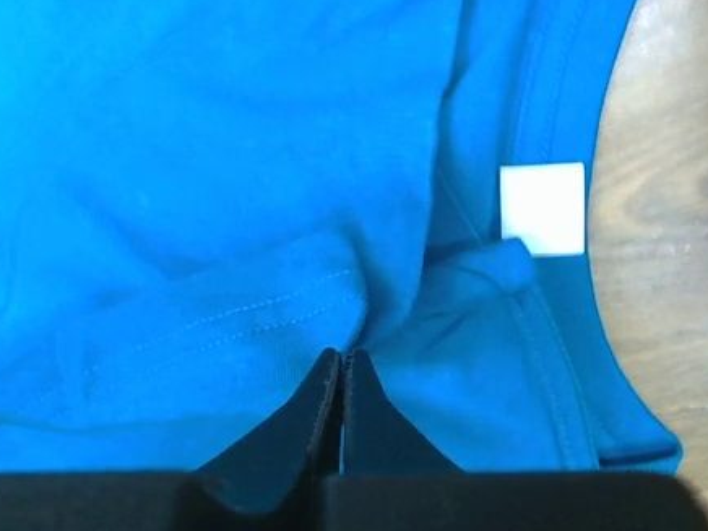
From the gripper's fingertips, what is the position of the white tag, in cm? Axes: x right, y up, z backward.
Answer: [5.6, 4.4, -3.2]
